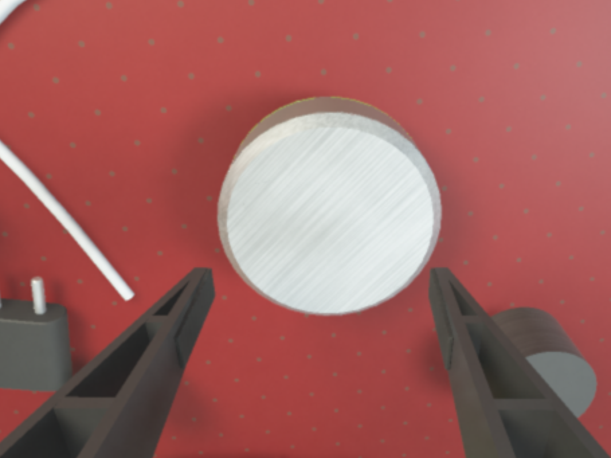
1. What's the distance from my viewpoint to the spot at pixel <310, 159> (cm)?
17.8
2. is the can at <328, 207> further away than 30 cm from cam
no
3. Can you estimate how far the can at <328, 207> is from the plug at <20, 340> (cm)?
15.5
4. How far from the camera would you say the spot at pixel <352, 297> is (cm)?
20.3
